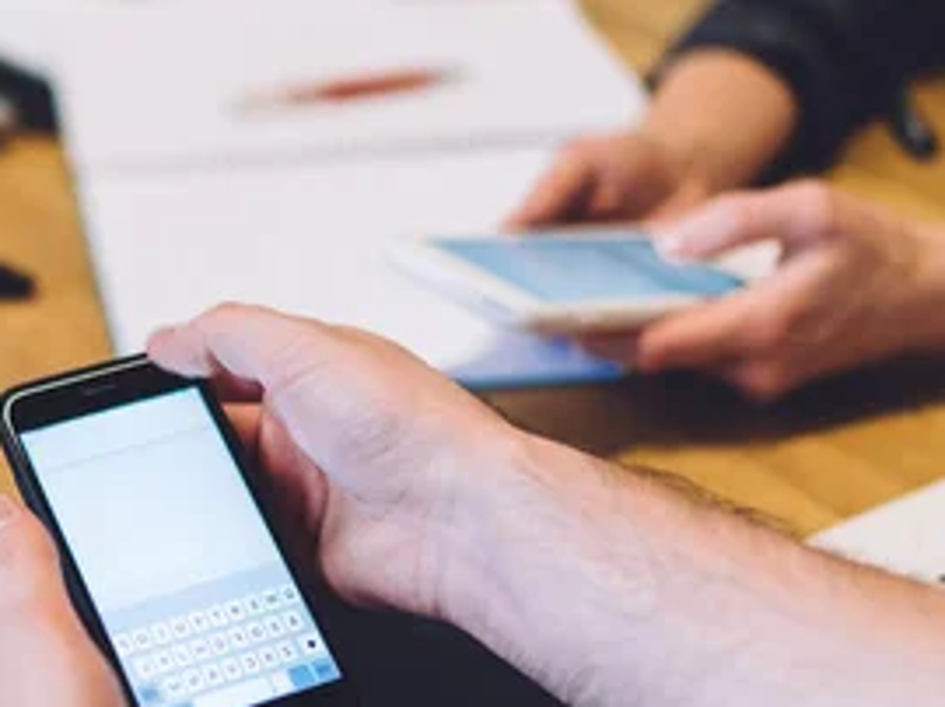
- Where along the depth axis is the light blue smartphone seen at (x=575, y=278), counting from the camera? Tell me briefly.
- The range from the camera to the light blue smartphone seen at (x=575, y=278) is 32.6 inches.
